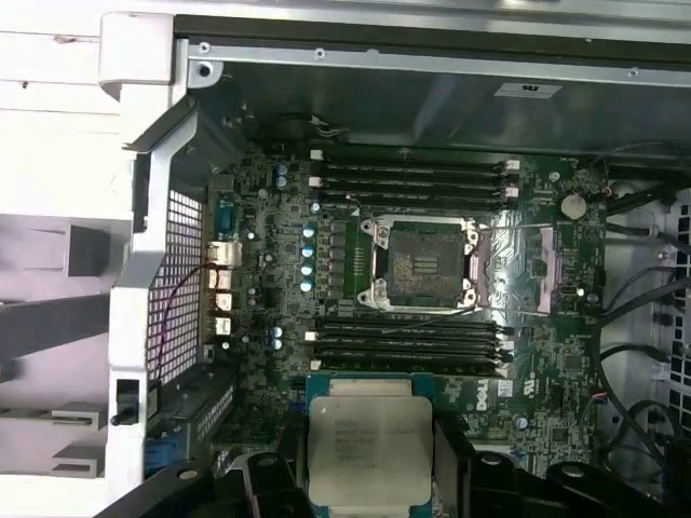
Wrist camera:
is pixel (171,358) behind pixel (556,394) depth-wise
(yes/no)
=> No
Estimate how far from the lens the bare socket seen at (420,264) is. [inches]
=> ~13.2 inches
So which is further, pixel (191,119) or pixel (344,273)?
=> Pixel (344,273)
Which one is more distant from the lens: pixel (126,288) or pixel (645,381)?
=> Pixel (645,381)
Depth of pixel (496,231) from the viewer, in inches?
=> ~13.2 inches
